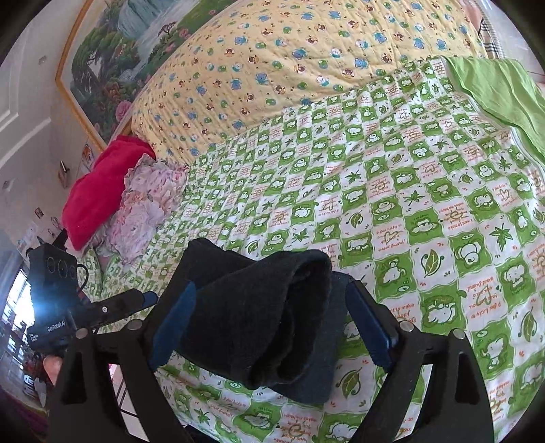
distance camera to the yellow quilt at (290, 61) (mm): 427
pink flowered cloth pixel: (143, 208)
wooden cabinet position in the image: Can't see any wooden cabinet.
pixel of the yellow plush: Not found.
